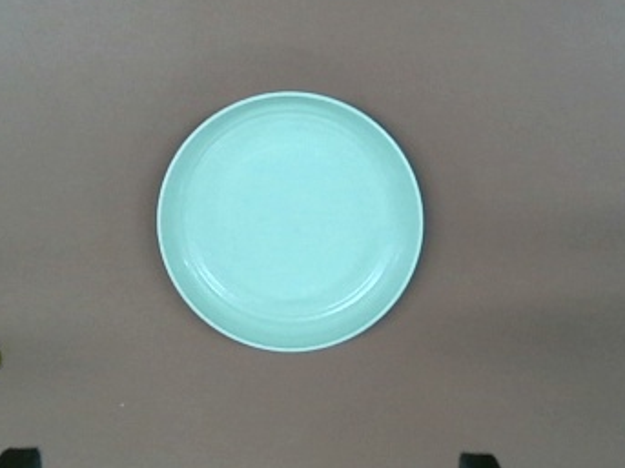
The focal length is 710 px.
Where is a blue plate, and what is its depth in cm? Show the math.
Position in the image: (288, 208)
Endpoints: (157, 222), (421, 222)
Size in pixels = 421 − 157 = 264 px
Real size ≈ 19.8 cm
Distance = focal length × real size ÷ size in pixels = 710 × 19.8 ÷ 264 = 53.2 cm
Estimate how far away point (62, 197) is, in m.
0.553
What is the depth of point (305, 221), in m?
0.545
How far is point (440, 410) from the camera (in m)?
0.578
